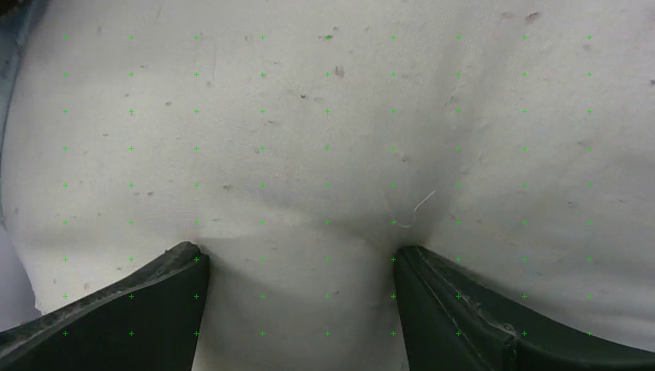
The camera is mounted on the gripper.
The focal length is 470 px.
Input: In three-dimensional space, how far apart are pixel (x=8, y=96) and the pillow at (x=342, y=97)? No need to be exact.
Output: ~0.14 meters
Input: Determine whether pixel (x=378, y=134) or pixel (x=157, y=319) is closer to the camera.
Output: I'd say pixel (x=157, y=319).
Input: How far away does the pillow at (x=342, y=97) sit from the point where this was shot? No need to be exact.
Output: The camera is 0.12 meters from the pillow at (x=342, y=97).
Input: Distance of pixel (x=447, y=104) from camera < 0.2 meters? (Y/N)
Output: Y
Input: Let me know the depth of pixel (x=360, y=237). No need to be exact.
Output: That's 0.13 meters.
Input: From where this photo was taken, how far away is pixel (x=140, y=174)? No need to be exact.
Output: Its depth is about 0.15 meters.
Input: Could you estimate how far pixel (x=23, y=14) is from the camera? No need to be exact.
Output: That's 0.17 meters.
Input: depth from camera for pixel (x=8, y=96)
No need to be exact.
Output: Close to 0.18 meters.
